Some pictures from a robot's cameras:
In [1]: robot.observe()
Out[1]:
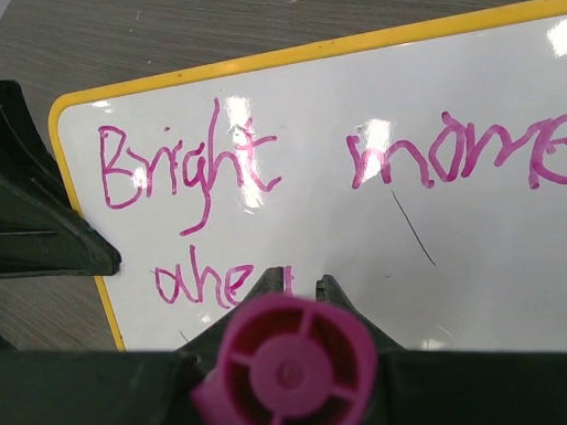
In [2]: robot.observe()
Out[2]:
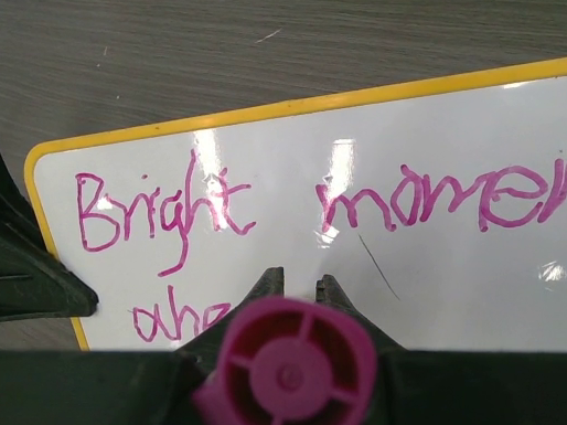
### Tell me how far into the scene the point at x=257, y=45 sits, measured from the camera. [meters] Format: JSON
{"estimate_m": 0.383}

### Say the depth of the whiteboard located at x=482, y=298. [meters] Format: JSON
{"estimate_m": 0.165}

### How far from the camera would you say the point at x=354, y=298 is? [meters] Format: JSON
{"estimate_m": 0.184}

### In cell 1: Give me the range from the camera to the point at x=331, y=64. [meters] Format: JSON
{"estimate_m": 0.157}

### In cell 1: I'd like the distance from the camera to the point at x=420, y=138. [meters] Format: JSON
{"estimate_m": 0.151}

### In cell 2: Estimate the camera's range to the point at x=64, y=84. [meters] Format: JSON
{"estimate_m": 0.462}

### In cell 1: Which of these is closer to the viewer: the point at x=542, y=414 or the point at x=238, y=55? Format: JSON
{"estimate": "point at x=542, y=414"}

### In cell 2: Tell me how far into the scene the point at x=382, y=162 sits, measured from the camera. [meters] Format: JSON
{"estimate_m": 0.166}

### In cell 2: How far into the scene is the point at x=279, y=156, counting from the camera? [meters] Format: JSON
{"estimate_m": 0.180}

